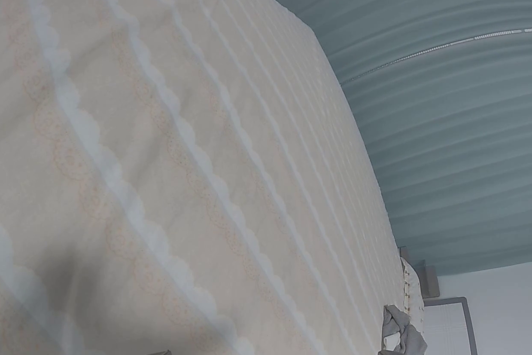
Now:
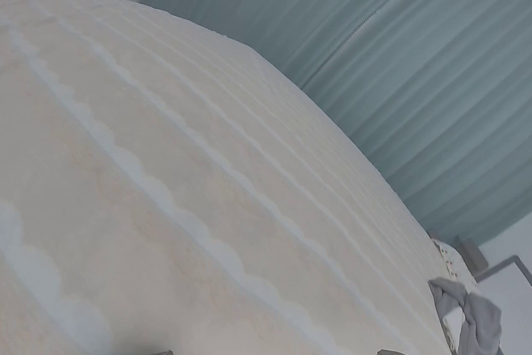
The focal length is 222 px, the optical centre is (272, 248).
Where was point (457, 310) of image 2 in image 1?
[396, 335]
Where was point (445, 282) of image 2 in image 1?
[396, 310]
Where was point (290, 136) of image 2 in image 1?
[333, 189]
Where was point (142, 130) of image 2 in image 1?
[271, 231]
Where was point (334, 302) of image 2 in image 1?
[332, 335]
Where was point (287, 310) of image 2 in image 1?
[317, 342]
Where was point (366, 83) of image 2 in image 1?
[401, 103]
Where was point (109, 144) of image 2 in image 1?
[259, 252]
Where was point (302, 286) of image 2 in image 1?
[323, 328]
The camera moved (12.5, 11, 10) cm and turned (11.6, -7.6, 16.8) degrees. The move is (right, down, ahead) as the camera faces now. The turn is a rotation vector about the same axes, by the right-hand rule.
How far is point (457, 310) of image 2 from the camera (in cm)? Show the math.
Same point in image 1: (396, 335)
Lens distortion: too large to triangulate
Depth by eye ≈ 39.6 cm
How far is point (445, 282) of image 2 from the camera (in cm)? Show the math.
Same point in image 1: (396, 310)
Lens distortion: too large to triangulate
Depth by eye ≈ 47.1 cm
